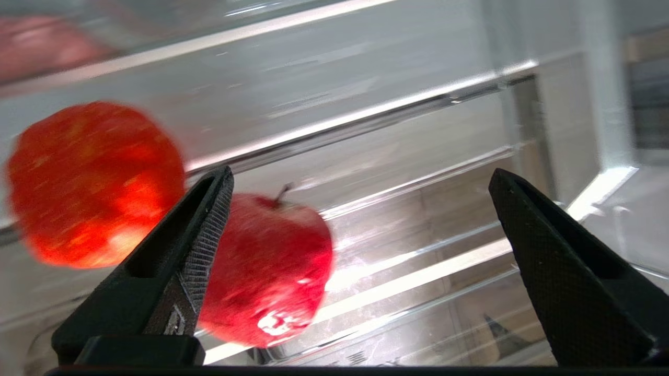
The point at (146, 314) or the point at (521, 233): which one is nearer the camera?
The point at (146, 314).

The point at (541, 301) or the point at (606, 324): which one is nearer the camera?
The point at (606, 324).

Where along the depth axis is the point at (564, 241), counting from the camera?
82 mm.

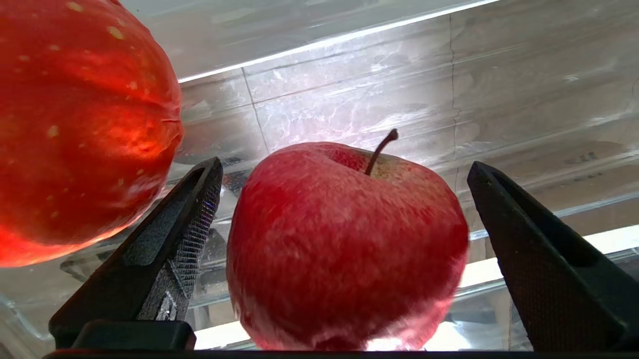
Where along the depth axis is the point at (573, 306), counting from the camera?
71 mm.

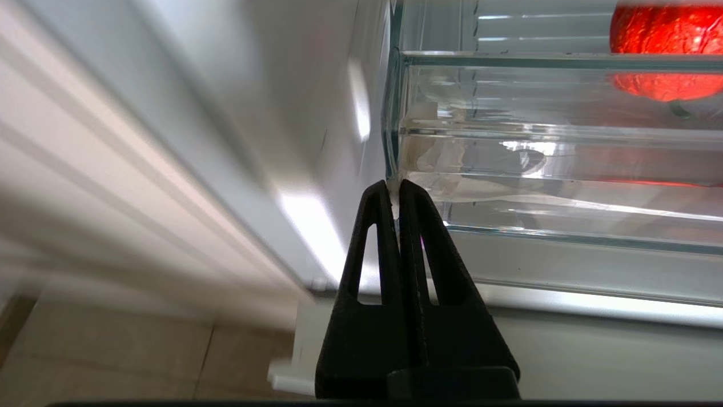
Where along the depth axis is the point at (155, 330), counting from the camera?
1051 mm.

